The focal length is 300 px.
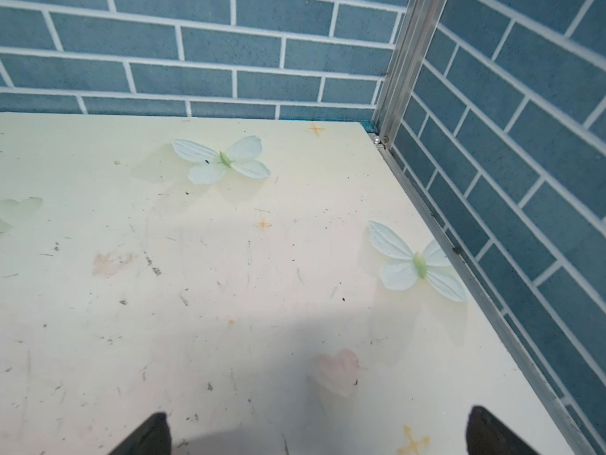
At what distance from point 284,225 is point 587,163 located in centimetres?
26.4

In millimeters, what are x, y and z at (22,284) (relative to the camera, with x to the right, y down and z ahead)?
(-207, 40, 227)

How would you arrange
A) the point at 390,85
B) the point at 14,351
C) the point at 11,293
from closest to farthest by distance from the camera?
1. the point at 14,351
2. the point at 11,293
3. the point at 390,85

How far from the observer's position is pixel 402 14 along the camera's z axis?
1.328 ft

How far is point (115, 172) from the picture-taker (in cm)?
32.3

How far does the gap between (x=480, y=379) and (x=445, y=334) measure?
39 mm

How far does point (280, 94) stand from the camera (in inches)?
17.15

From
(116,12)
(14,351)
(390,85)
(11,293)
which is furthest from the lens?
(390,85)

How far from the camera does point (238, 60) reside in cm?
39.6

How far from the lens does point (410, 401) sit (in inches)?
8.25

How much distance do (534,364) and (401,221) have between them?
18.9 cm

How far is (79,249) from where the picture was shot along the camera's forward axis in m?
0.255

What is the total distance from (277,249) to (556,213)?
0.257 metres

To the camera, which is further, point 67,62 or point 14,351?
point 67,62

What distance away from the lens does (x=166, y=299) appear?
235 millimetres

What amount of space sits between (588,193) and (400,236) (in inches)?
6.17

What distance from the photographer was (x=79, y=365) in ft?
0.640

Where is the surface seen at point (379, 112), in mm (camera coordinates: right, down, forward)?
(122, -167, 484)

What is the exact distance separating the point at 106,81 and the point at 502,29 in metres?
0.448

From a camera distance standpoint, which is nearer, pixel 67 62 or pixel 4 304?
pixel 4 304

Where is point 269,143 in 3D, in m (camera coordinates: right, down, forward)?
(-0.043, -0.100, 0.402)

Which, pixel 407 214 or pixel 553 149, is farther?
pixel 407 214

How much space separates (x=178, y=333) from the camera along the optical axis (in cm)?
21.9
